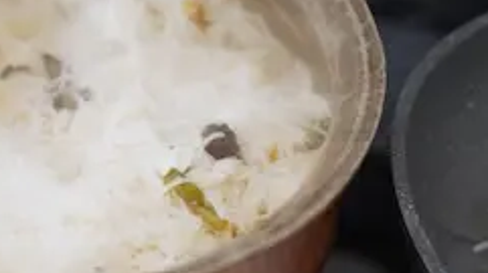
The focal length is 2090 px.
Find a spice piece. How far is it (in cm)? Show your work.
Pixel: (203, 209)
Opposite edges: (175, 185), (233, 237)
Apparent size = sqrt((233 - 175)**2 + (237 - 185)**2) = 78 px
True size ~ 3.0 cm
Distance from the camera = focal length * true size / apparent size = 2090 * 3.0 / 78 = 80.4 cm
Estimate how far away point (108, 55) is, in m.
0.847
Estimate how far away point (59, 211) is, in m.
0.780
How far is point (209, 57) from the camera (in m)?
0.848
